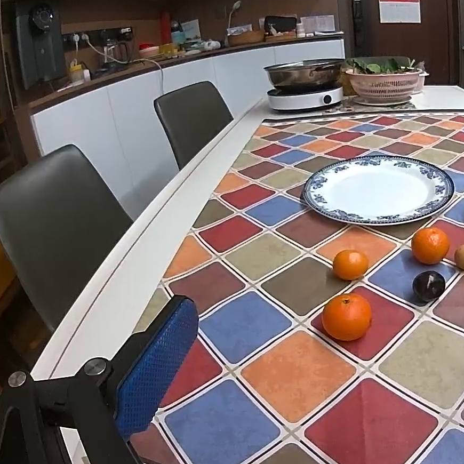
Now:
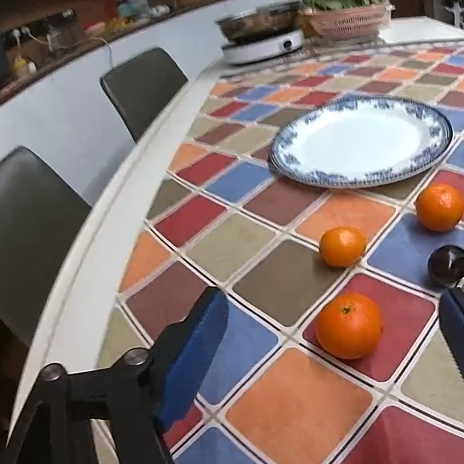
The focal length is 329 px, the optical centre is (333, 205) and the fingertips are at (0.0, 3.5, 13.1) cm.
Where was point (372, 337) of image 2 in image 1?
[362, 326]
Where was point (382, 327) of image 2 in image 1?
[371, 321]
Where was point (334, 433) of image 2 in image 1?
[322, 392]
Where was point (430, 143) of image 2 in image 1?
[434, 198]
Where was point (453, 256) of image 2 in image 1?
[432, 279]
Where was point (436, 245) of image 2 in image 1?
[421, 271]
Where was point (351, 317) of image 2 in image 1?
[349, 308]
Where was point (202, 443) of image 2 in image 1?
[219, 390]
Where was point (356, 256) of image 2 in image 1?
[360, 273]
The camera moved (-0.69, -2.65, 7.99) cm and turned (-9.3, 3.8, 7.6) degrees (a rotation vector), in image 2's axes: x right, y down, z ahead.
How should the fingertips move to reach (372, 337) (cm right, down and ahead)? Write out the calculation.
Match in image 1: (362, 326)
Lens distortion: small
Without the rotation = (362, 326) rotated by (9.3, -3.8, -7.6) degrees = (351, 265)
Shift in y = 265 − 337 = -72 px
Pixels from centre = 265 − 205 = 60 px
Depth = (focal length × move down − pixels from centre × move ahead) / shift = (329 × (-2.65) − 60 × 7.99) / (-72) = (-871.85 − 479.4) / (-72) = -1351.25 / (-72) = 18.8 cm
Right of the camera ≈ 2.4 cm
Down from the camera ≈ 8.0 cm
From the fingertips = (right, down, depth) − fingertips = (2.4, 8.0, 18.8) − (0.0, 3.5, 13.1) = (2.4, 4.5, 5.7) cm
Between the fingers? no
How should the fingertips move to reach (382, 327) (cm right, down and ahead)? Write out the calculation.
Match in image 1: (371, 321)
Lens distortion: small
Without the rotation = (371, 321) rotated by (9.3, -3.8, -7.6) degrees = (359, 259)
Shift in y = 259 − 327 = -68 px
Pixels from centre = 259 − 205 = 54 px
Depth = (focal length × move down − pixels from centre × move ahead) / shift = (329 × (-2.65) − 54 × 7.99) / (-68) = (-871.85 − 431.46) / (-68) = -1303.31 / (-68) = 19.2 cm
Right of the camera ≈ 3.0 cm
Down from the camera ≈ 7.5 cm
From the fingertips = (right, down, depth) − fingertips = (3.0, 7.5, 19.2) − (0.0, 3.5, 13.1) = (3.0, 4.0, 6.1) cm
Between the fingers? no
